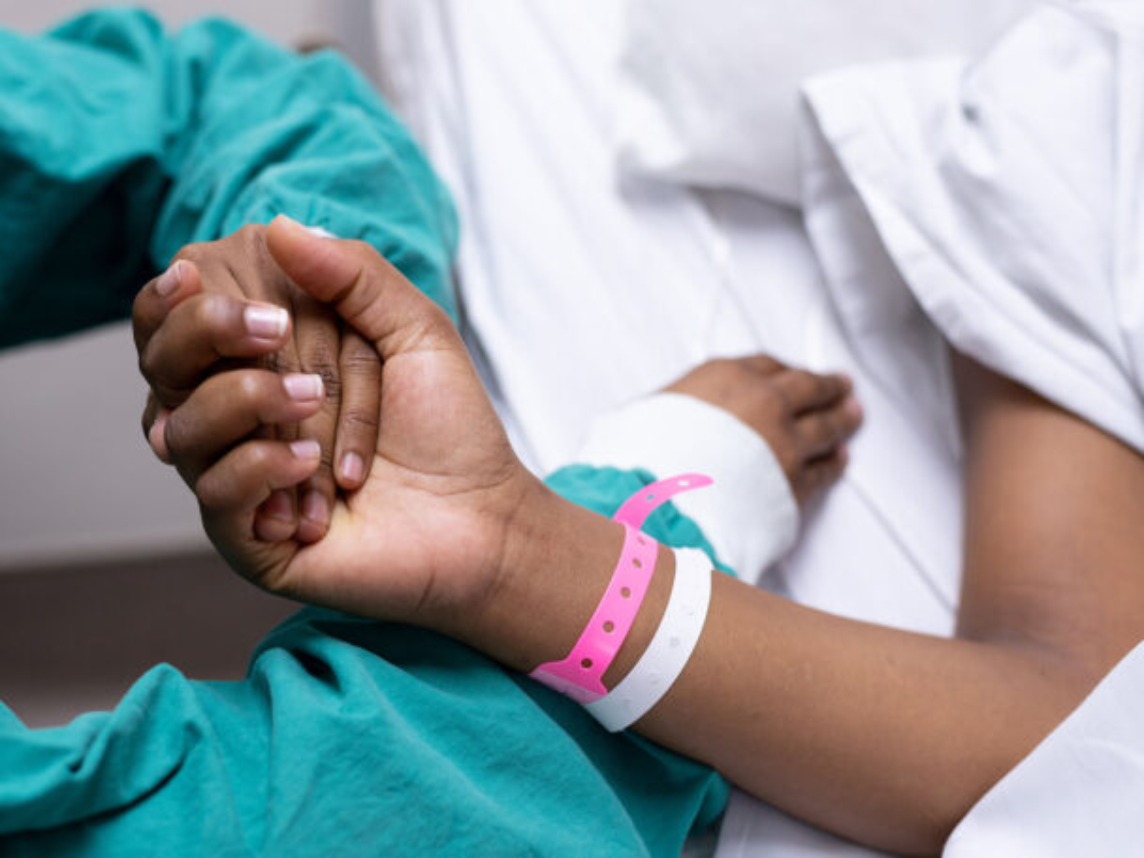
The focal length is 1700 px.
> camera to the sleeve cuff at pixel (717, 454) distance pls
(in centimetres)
Depth: 55.1 cm.
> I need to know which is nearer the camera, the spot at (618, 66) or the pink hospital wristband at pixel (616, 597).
The nearer one is the pink hospital wristband at pixel (616, 597).
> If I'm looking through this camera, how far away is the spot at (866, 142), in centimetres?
Approximately 60.8 cm.
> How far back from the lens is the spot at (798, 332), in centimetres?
Around 64.7 cm.
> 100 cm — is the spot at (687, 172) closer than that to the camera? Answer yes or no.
Yes.
